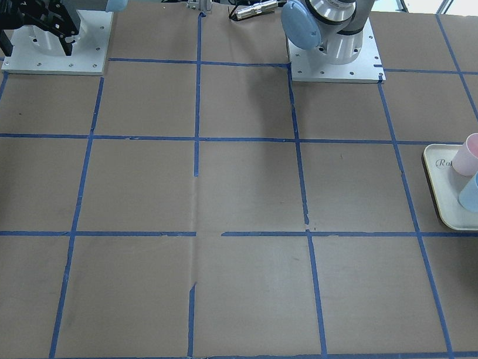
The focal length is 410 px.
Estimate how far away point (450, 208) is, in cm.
90.5
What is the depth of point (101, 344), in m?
0.740
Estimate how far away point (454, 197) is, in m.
0.916
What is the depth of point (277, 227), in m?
0.867
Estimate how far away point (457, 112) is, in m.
1.046
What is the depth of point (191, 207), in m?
0.881
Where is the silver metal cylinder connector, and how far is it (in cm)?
(267, 6), 118.0 cm
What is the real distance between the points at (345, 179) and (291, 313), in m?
0.332
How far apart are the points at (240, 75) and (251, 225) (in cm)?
42.6
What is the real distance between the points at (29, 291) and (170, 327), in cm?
27.9
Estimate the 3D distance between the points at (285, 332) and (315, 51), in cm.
71.8
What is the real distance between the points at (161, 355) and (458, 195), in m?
0.717
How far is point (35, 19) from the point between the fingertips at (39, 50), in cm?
8.3
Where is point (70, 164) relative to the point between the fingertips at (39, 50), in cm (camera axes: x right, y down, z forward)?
-6.3, 16.8, 28.8
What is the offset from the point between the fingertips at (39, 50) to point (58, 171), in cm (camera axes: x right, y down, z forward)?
-8.6, 18.5, 28.1
